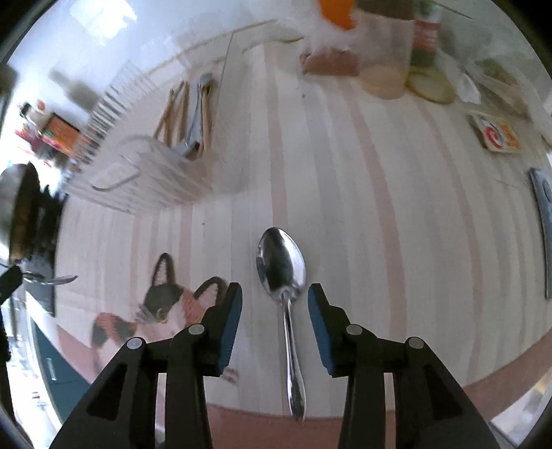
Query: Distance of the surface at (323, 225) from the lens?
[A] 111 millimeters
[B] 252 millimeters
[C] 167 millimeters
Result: [C]
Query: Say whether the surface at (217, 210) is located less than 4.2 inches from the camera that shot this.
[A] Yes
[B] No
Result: [B]
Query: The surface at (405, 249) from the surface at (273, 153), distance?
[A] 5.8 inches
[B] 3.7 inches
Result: [A]
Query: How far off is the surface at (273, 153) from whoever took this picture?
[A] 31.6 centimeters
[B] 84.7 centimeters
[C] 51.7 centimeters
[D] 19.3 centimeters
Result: [D]
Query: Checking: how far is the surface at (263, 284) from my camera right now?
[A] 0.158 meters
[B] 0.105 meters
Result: [A]
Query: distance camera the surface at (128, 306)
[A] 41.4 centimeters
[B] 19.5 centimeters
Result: [B]
